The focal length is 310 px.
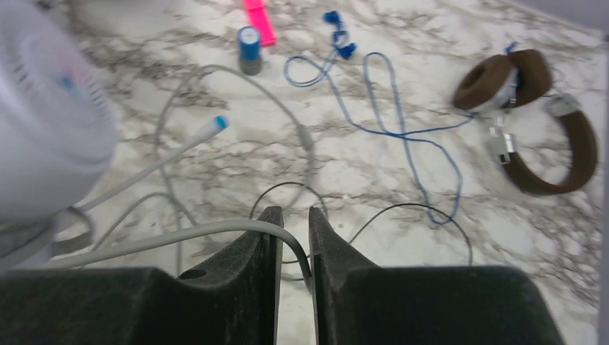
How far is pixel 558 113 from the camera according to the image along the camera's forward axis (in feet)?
1.528

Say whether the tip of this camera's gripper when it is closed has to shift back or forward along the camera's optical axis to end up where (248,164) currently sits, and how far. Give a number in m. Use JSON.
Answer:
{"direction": "forward", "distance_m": 0.246}

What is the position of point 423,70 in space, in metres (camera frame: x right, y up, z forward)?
(0.174, 0.154, 0.462)

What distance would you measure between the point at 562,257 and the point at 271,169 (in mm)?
421

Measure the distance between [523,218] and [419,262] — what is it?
17.1 centimetres

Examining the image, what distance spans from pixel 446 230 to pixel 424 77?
222 millimetres

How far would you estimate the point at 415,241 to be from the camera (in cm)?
40.4

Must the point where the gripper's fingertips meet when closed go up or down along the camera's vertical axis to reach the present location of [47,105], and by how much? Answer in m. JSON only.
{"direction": "up", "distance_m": 0.042}

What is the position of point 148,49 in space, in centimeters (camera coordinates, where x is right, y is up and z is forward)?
(-20.9, 16.6, 40.9)

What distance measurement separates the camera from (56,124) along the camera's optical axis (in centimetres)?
10.4

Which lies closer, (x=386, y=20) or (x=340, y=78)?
(x=340, y=78)

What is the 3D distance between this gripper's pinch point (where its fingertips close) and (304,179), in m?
0.252

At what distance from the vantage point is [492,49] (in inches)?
19.23

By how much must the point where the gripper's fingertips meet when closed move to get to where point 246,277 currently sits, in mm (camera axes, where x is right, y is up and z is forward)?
(-8, -5, -78)

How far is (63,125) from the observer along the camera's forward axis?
0.108m

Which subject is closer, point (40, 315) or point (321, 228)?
point (40, 315)

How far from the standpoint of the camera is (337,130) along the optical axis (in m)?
0.421

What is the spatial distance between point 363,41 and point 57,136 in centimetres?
43.3

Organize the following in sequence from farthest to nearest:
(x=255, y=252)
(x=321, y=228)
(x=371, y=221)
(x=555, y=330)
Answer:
1. (x=371, y=221)
2. (x=321, y=228)
3. (x=255, y=252)
4. (x=555, y=330)

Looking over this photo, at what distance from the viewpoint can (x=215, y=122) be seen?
0.395 meters

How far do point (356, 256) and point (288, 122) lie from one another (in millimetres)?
342

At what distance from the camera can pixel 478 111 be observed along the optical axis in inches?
17.17

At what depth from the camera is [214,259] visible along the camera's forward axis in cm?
8.6

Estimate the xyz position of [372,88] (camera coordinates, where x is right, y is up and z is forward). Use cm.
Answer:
(9.4, 12.2, 44.3)

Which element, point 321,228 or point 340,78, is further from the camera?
point 340,78

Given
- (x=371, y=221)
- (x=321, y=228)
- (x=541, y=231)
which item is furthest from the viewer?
(x=541, y=231)

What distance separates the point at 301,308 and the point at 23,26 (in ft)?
1.135
